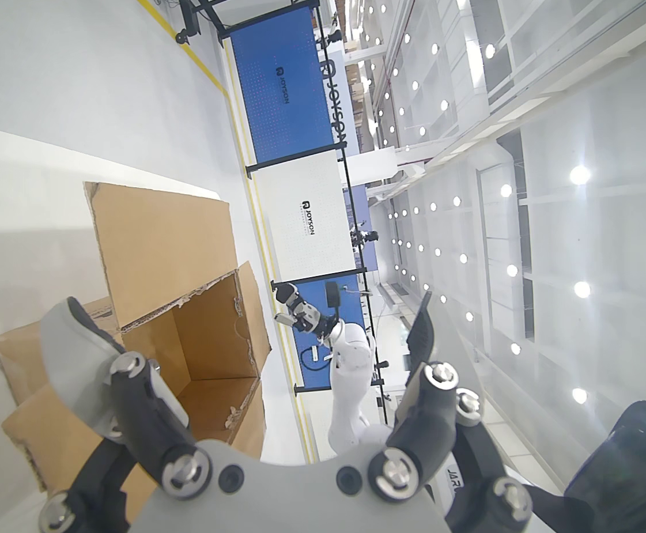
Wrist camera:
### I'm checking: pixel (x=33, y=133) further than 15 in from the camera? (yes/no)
Yes

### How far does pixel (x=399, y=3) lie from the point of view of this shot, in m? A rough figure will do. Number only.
5.70

